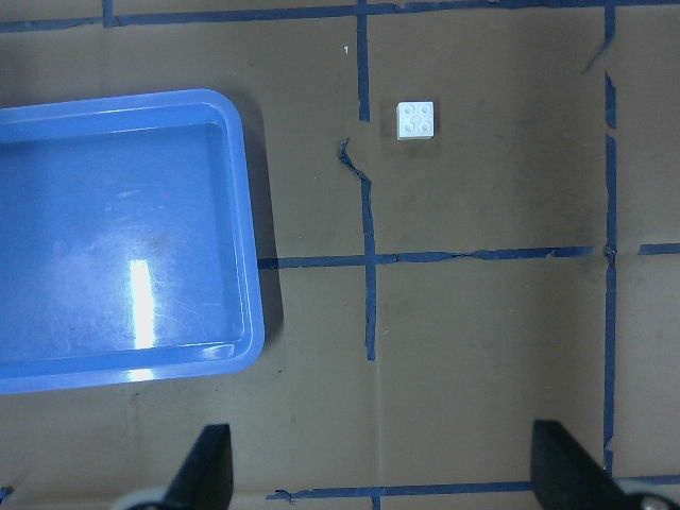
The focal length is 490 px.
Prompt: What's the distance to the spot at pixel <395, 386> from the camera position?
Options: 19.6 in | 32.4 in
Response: 19.6 in

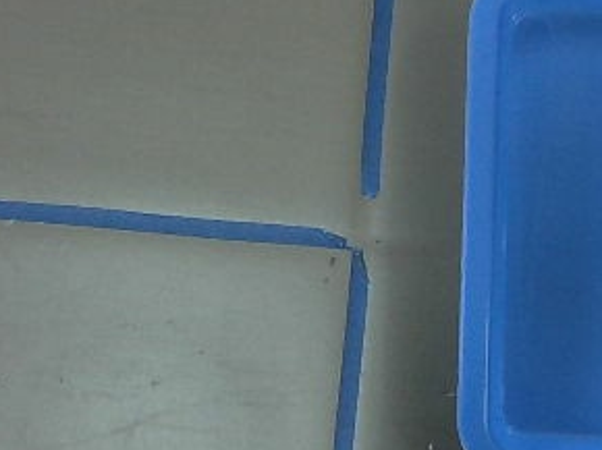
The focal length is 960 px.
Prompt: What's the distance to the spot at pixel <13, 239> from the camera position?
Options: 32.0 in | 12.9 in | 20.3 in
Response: 20.3 in

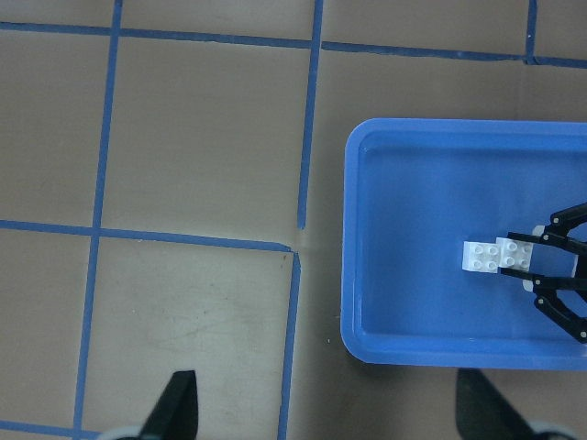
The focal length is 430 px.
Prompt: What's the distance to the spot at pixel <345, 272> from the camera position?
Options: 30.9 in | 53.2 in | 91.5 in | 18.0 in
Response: 18.0 in

